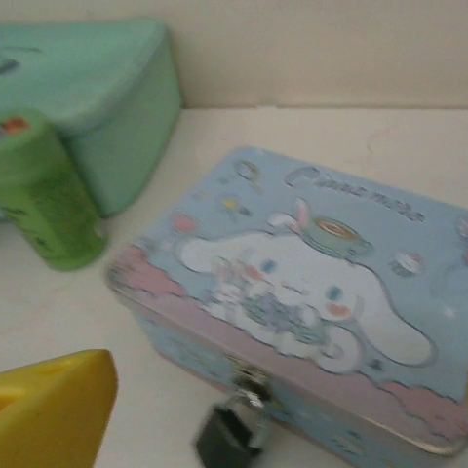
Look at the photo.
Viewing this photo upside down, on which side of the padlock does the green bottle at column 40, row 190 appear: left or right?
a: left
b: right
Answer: b
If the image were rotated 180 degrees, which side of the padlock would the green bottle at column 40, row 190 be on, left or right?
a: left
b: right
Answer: b
